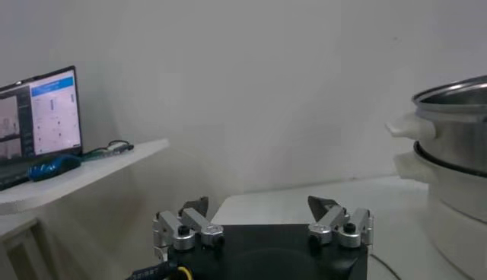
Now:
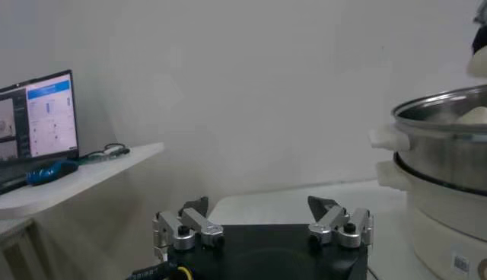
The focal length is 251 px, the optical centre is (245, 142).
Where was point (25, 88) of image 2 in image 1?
[28, 85]
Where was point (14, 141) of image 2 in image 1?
[18, 139]
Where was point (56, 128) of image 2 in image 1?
[60, 125]
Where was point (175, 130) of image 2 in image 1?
[180, 126]
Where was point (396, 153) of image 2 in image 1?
[417, 143]
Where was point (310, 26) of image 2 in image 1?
[319, 16]
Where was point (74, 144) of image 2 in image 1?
[77, 142]
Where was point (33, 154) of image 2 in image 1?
[36, 152]
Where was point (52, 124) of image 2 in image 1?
[56, 121]
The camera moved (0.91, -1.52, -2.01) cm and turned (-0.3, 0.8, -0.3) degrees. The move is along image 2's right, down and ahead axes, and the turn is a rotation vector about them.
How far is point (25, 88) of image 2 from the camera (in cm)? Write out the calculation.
Match in image 1: (28, 85)
Lens distortion: small
With the camera's turn undone = (28, 85) rotated by (0.3, -0.8, 0.3) degrees = (22, 82)
Shift in y = 82 − 88 = -6 px, too small to triangulate
Depth by eye ≈ 73.7 cm
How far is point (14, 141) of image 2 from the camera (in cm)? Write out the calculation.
Match in image 1: (18, 139)
Lens distortion: small
With the camera's turn undone = (18, 139) rotated by (0.3, -0.8, 0.3) degrees = (12, 136)
Shift in y = 136 − 141 = -5 px, too small to triangulate
Depth by eye ≈ 73.8 cm
